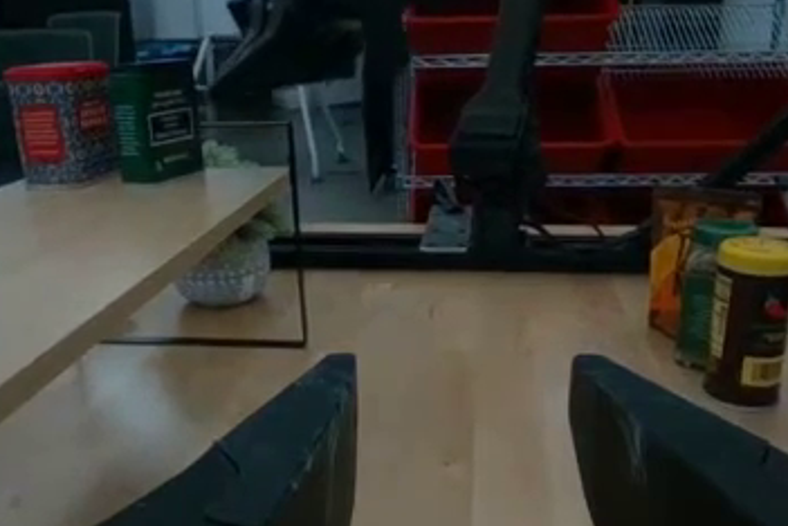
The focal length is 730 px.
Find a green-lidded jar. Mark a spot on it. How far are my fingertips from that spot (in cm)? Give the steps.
Where the fingertips would meet: at (469, 390), depth ≈ 11.0 cm
Green-lidded jar: at (715, 232), depth ≈ 51.7 cm
Ahead = object depth - fingertip depth = 51.7 - 11.0 = 40.7 cm
Right of the fingertips ≈ 21.3 cm
Down from the fingertips ≈ -4.1 cm
Total distance = sqrt(ahead^2 + right^2 + down^2) = sqrt(40.7^2 + 21.3^2 + (-4.1)^2) = 46.1 cm
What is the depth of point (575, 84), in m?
2.112
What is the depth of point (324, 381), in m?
0.095
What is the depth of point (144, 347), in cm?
62.0
